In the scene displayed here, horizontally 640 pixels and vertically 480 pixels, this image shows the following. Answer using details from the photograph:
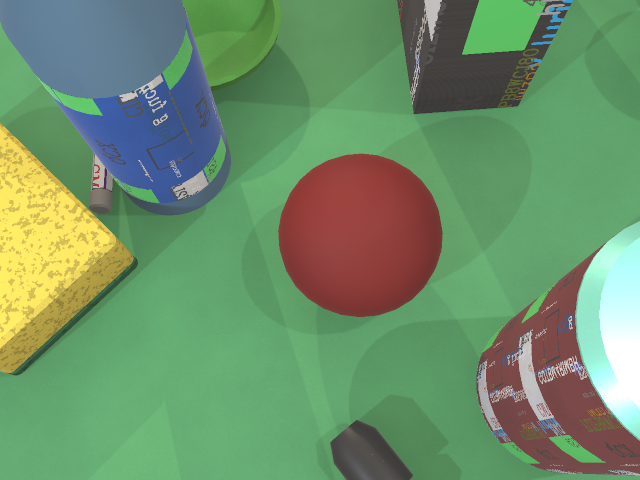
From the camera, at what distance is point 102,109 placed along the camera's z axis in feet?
0.677

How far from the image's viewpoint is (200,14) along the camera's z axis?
1.081 ft

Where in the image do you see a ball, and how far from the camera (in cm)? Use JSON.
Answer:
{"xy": [360, 235], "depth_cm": 22.0}

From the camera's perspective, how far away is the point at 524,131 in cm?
30.7

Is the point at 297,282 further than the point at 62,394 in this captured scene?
No

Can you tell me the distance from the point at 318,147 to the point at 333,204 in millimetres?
88

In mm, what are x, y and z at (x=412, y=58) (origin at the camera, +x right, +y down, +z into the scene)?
(45, -89, 302)

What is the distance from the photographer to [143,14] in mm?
184

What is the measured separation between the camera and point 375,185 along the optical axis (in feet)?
0.740

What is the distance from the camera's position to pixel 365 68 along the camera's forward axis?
321mm

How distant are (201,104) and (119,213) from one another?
0.084 meters

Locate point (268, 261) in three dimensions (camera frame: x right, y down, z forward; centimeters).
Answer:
(-2.4, 1.0, 28.5)

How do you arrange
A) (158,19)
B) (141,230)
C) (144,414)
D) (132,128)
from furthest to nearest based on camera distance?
(141,230), (144,414), (132,128), (158,19)

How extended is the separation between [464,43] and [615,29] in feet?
0.394

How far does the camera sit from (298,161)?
0.303 m

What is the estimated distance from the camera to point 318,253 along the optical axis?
0.740ft

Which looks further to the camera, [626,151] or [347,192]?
[626,151]

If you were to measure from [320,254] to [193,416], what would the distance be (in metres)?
0.096
